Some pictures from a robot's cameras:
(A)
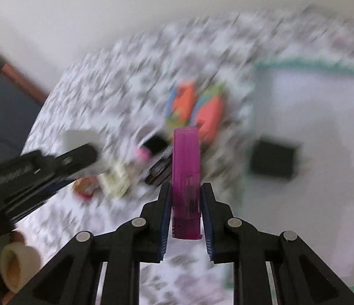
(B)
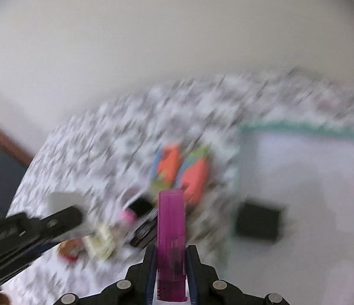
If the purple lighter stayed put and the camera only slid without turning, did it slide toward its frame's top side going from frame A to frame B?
Yes

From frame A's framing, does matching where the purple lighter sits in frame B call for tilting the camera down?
No

